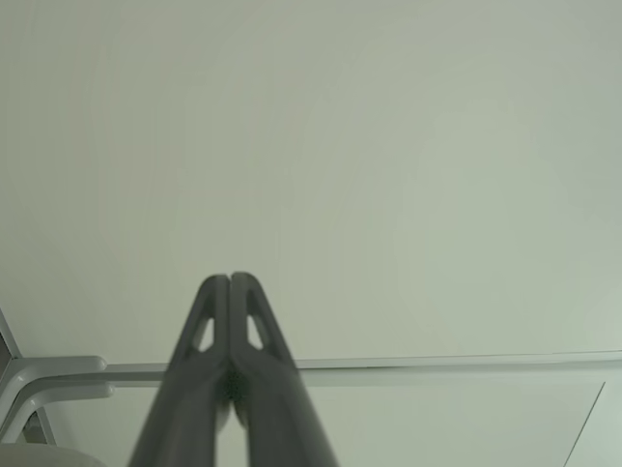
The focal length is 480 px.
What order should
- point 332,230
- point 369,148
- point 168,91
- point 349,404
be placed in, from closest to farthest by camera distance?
point 168,91, point 369,148, point 332,230, point 349,404

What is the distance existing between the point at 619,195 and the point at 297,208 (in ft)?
1.60

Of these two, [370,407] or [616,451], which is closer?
[370,407]

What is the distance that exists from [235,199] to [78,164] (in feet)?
0.77

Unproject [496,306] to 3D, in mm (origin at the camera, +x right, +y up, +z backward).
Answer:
(327, -131, -880)

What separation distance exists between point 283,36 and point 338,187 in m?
0.23

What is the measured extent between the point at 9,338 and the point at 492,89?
91.2cm

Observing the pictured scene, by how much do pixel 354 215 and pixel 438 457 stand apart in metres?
0.68

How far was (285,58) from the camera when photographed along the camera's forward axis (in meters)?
0.61

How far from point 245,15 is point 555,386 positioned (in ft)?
2.94

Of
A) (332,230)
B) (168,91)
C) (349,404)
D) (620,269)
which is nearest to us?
(168,91)

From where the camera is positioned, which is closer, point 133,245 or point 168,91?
point 168,91

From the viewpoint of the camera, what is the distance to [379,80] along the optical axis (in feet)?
2.12

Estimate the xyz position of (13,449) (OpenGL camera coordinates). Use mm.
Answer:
(-434, -317, -619)

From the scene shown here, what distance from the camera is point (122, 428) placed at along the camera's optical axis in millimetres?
985

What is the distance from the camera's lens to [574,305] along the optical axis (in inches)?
35.17

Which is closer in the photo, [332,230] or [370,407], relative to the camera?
[332,230]

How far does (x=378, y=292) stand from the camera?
2.746ft

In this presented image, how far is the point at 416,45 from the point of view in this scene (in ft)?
2.06

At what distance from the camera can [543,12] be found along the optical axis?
62.6cm

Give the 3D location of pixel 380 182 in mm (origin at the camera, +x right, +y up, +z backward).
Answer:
(101, 75, -724)

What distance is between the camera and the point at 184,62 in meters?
0.60

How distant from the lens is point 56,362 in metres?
0.85
